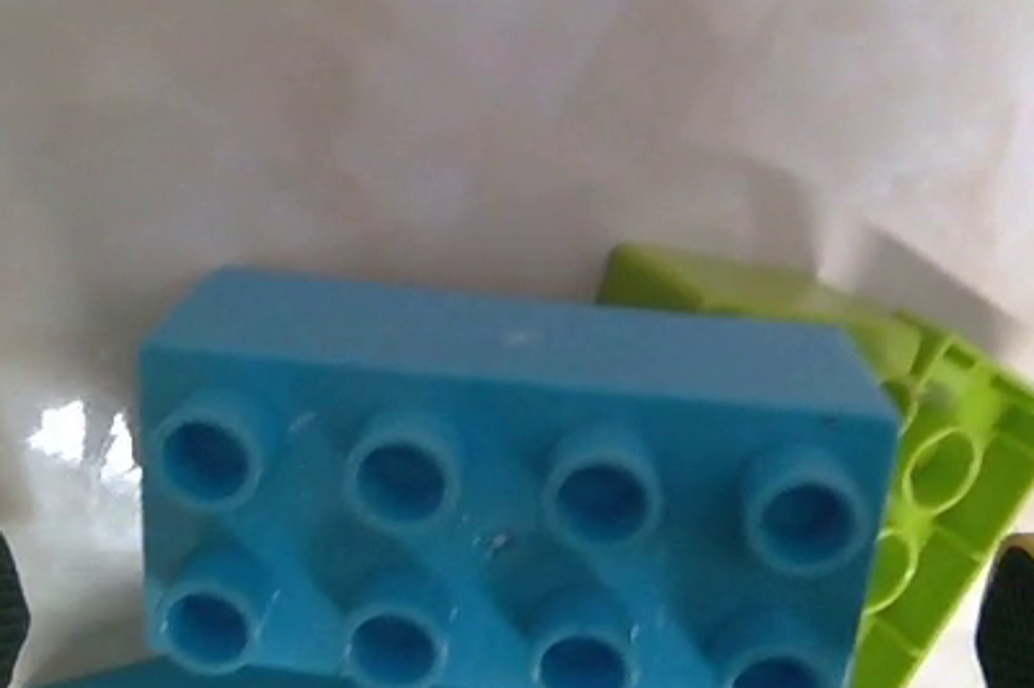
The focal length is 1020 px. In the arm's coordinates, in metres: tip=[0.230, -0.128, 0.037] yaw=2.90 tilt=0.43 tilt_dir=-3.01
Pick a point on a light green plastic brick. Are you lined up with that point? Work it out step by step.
Light green plastic brick: at (983, 433)
Going straight down, the gripper lands at: (495, 579)
Gap right in the picture ≈ 0.081 m
Gap up in the picture ≈ -0.011 m, ignoring height (the point only appears above the landing spot because of the viewpoint)
Picture right, in the arm's axes = (cos(yaw), sin(yaw)) = (cos(2.90), sin(2.90)) = (-0.971, 0.239)
Picture up, in the arm's axes = (-sin(yaw), cos(yaw)) = (-0.239, -0.971)
Move = gap right × picture right + gap up × picture up = 0.081 × (-0.971, 0.239) + (-0.011) × (-0.239, -0.971) = (-0.076, 0.030) m
Goal = tip + move = (0.230, -0.128) + (-0.076, 0.030) = (0.154, -0.098) m
Length of the move = √((-0.076)² + 0.030²) = 0.082 m
Lined up (within 0.02 m)? 0.082 ≥ 0.02, so no
